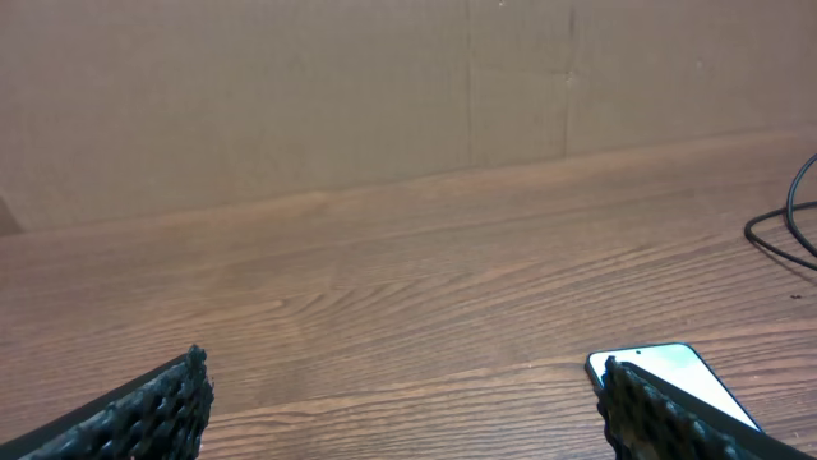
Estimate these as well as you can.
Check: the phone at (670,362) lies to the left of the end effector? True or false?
False
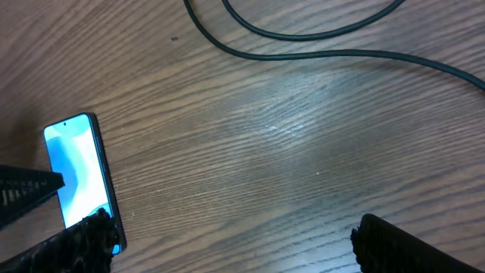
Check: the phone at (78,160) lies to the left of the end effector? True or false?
True
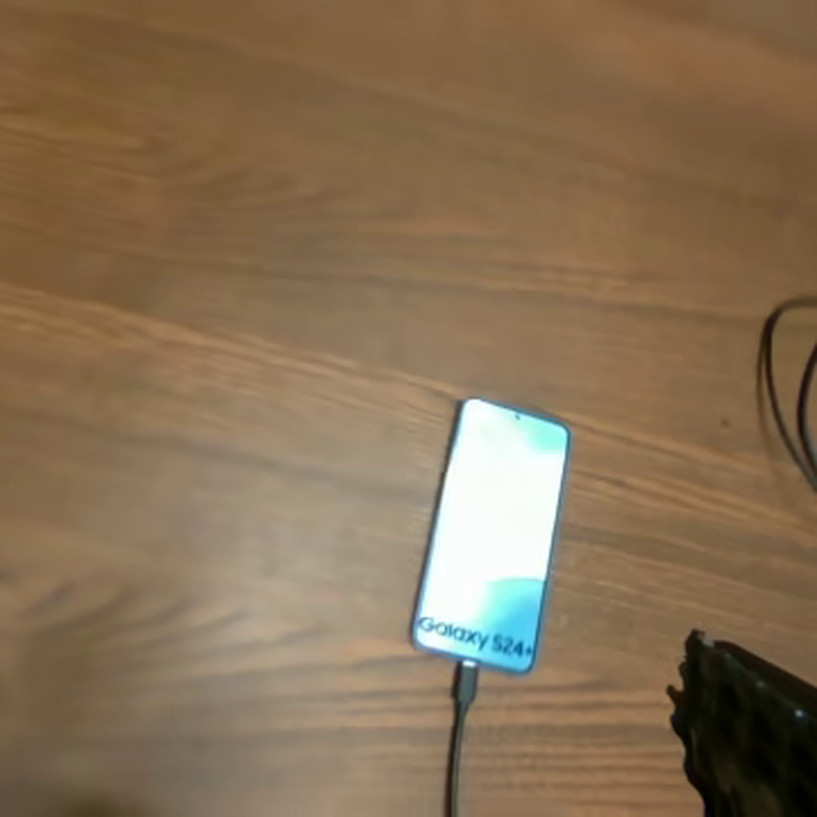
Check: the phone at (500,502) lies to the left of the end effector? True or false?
False
